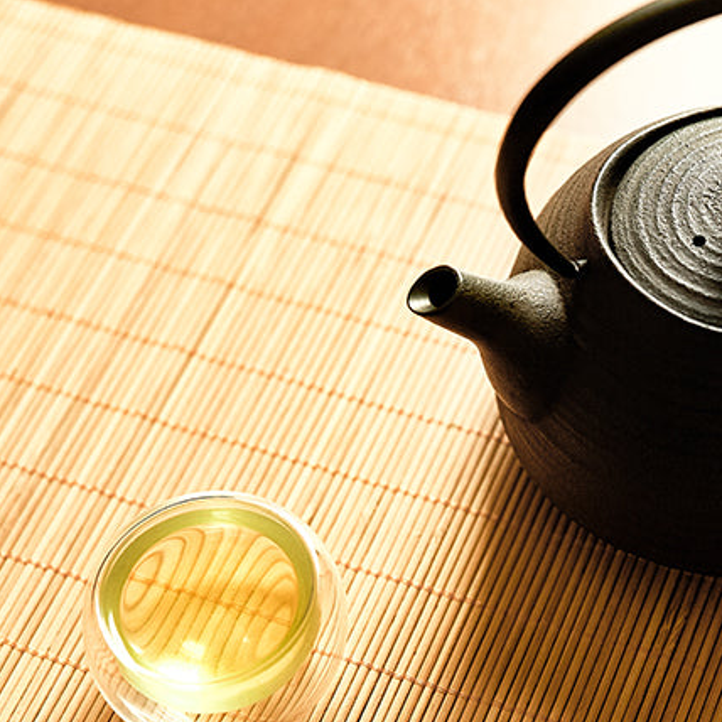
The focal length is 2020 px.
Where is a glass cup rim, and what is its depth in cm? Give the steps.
Position in the image: (270, 662)
Endpoints: (108, 547), (309, 648)
Span in pixels = √((309 − 108)² + (648 − 547)²) = 225 px
Real span ≈ 6.6 cm
Distance = focal length × real span / span in pixels = 2020 × 6.6 / 225 = 59.3 cm
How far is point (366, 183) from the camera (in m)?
0.753
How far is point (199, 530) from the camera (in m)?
0.608
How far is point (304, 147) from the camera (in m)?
0.763
